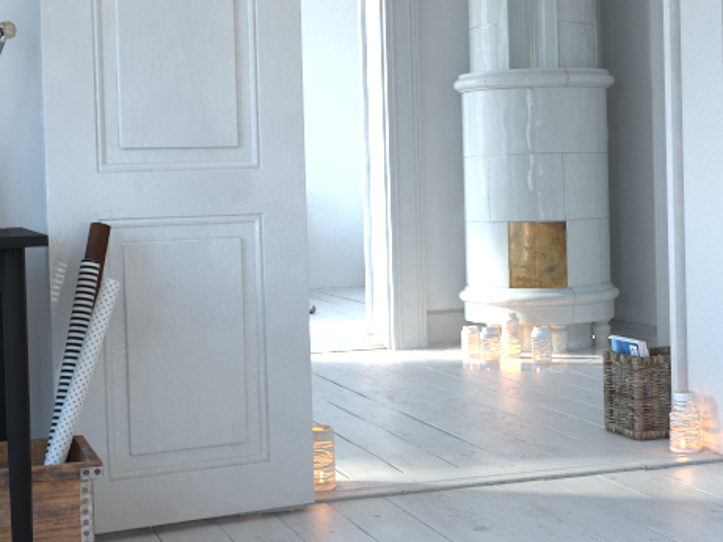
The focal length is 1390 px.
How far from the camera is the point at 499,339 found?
6.27 meters

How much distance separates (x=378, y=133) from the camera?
6919 millimetres

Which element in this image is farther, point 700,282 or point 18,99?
point 700,282

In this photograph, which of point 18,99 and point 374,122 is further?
point 374,122

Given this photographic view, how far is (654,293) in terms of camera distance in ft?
22.4

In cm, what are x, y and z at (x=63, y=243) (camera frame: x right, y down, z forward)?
(-70, -7, 327)

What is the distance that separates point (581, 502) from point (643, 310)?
11.4 feet

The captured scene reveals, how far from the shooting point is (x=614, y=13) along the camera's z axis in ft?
23.2

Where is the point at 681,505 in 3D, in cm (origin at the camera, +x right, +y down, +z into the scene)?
(81, 59, 355)

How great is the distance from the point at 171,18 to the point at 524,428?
2011mm

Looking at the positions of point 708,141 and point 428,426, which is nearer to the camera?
point 708,141

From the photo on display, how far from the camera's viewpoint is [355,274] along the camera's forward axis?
11055 mm

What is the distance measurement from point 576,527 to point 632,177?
12.7 ft

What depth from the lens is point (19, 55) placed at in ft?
11.1

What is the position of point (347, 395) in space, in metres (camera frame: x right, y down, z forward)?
(-0.06, 0.49, 5.50)

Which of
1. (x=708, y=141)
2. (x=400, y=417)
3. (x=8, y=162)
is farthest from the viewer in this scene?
(x=400, y=417)

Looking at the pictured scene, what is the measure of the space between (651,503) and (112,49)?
1768 millimetres

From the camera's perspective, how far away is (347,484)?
3832 mm

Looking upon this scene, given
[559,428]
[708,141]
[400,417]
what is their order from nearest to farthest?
[708,141], [559,428], [400,417]

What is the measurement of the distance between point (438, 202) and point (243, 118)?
3586mm

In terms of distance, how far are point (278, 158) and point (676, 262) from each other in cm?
144

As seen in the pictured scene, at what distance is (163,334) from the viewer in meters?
3.39

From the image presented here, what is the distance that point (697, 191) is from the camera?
4158mm
